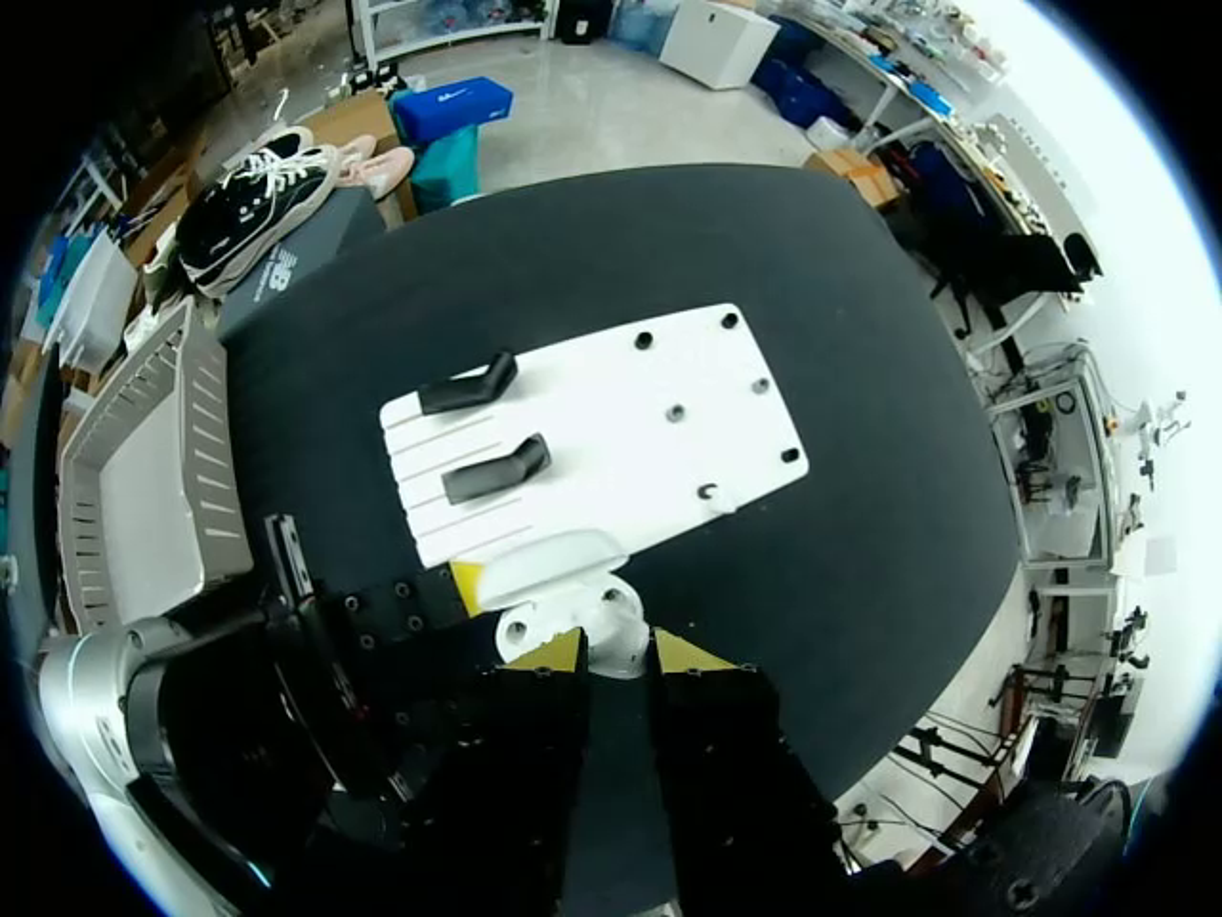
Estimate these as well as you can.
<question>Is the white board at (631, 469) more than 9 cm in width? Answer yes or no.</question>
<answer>yes</answer>
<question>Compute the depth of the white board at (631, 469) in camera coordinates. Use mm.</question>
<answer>Roughly 277 mm.</answer>
